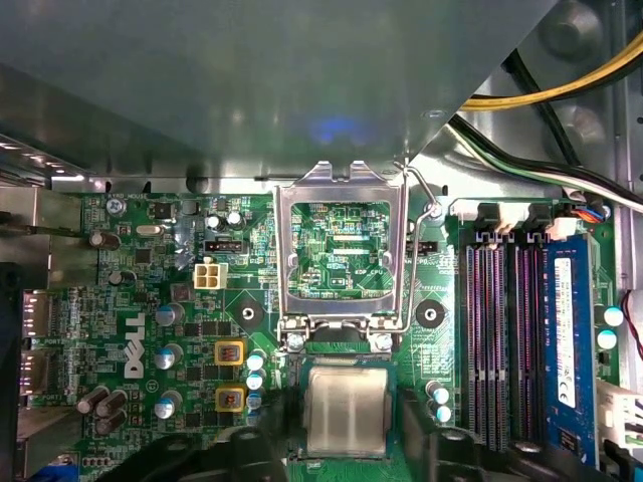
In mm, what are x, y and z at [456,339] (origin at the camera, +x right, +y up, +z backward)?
(56, -39, -165)

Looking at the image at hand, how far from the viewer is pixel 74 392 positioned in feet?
0.524

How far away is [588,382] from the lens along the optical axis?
134 millimetres

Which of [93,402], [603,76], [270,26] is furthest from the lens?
[93,402]

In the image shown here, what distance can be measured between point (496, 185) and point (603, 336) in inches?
2.96

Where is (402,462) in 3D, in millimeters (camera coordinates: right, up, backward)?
(32, -87, -158)

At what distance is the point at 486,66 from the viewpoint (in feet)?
0.254

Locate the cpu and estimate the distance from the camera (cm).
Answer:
[348, 402], 15.3 cm

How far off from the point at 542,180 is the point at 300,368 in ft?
0.418

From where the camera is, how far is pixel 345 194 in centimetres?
14.2

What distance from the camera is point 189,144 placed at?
0.414 feet

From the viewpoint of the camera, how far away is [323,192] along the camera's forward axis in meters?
0.142

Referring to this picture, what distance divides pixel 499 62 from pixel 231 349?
0.432 ft

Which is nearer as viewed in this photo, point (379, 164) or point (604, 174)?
point (379, 164)

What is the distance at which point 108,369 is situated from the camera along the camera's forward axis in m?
0.161

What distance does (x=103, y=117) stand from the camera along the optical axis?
105mm

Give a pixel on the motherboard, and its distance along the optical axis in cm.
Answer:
(152,301), 16.3 cm

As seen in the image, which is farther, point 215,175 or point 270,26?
point 215,175

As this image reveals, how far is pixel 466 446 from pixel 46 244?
14.5 centimetres
